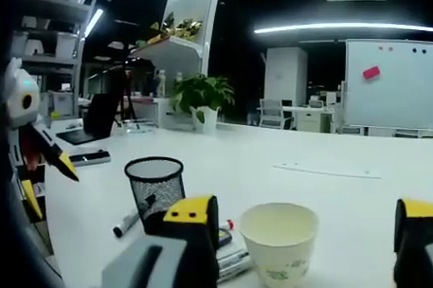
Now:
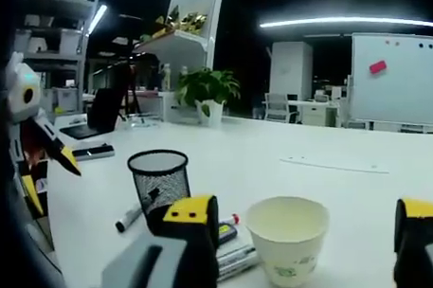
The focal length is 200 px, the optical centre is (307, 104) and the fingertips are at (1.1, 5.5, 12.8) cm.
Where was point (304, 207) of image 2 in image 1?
[296, 213]
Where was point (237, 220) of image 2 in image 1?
[232, 225]
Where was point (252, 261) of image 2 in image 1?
[246, 265]
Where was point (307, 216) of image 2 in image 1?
[299, 221]
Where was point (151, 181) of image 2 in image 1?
[147, 187]
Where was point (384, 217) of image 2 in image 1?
[377, 222]
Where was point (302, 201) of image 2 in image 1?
[294, 207]
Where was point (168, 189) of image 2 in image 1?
[164, 196]
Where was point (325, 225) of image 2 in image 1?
[315, 230]
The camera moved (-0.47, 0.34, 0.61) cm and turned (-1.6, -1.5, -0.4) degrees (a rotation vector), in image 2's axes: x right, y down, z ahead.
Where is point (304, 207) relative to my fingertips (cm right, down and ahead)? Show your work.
Same point in image 1: (296, 213)
Lens distortion: too large to triangulate
Depth by eye ≈ 17.5 cm
Right of the camera ≈ -0.3 cm
Down from the camera ≈ 9.9 cm
From the fingertips = (right, down, depth) - fingertips = (-0.3, 9.9, 17.5) - (1.1, 5.5, 12.8) = (-1.4, 4.4, 4.7) cm
Between the fingers? no
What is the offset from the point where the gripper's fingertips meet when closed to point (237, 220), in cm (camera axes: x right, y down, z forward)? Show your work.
Same point in image 1: (232, 225)
Lens distortion: too large to triangulate
Depth by eye ≈ 23.3 cm
Right of the camera ≈ -9.9 cm
Down from the camera ≈ 16.1 cm
From the fingertips = (right, down, depth) - fingertips = (-9.9, 16.1, 23.3) - (1.1, 5.5, 12.8) = (-11.0, 10.6, 10.5) cm
Between the fingers? no
